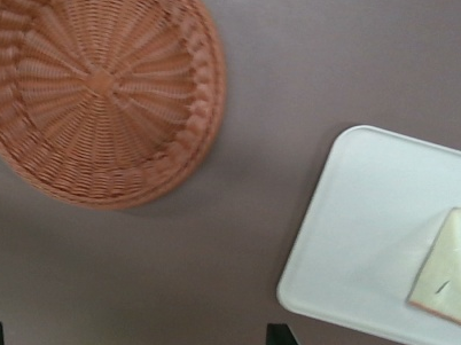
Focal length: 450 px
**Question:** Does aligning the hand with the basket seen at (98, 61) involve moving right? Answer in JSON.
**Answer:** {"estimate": false}

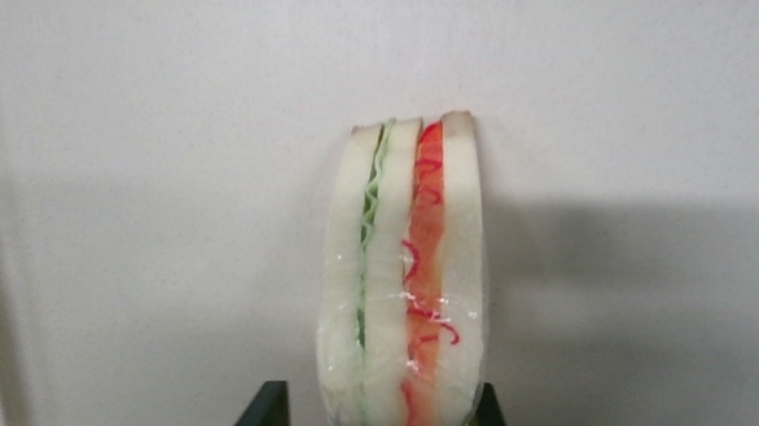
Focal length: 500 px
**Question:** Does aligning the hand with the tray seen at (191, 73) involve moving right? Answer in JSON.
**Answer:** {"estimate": false}

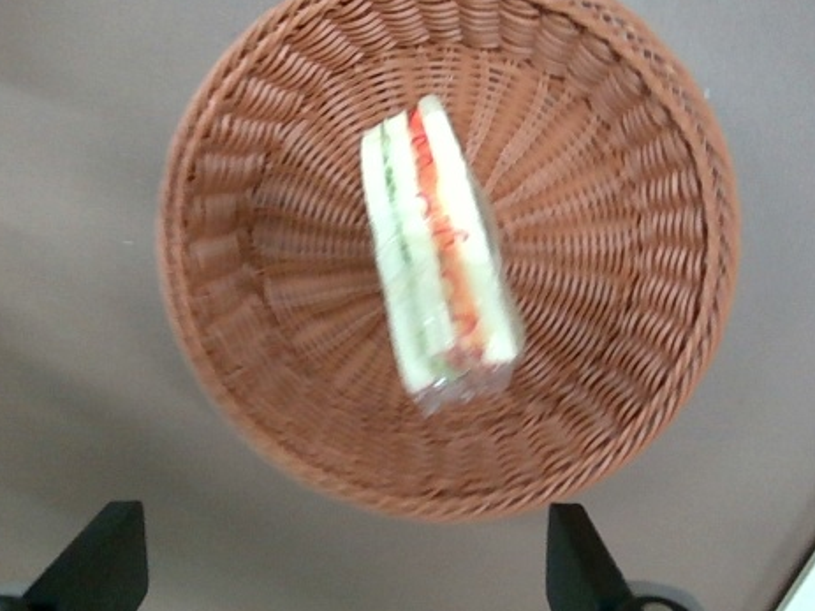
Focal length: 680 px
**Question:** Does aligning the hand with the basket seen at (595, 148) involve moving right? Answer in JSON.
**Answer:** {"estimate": true}

